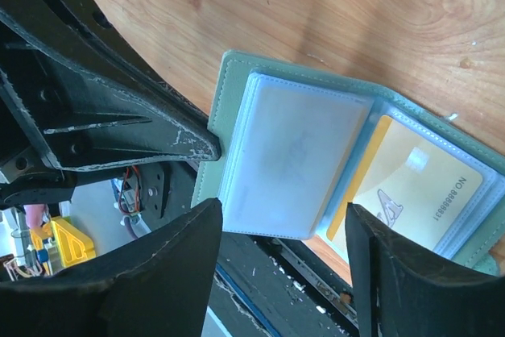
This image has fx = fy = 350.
To be in line with the gold card, the fingertips should slide 2.4 inches right.
The axial distance from the jaws to the gold card is 0.6 inches.
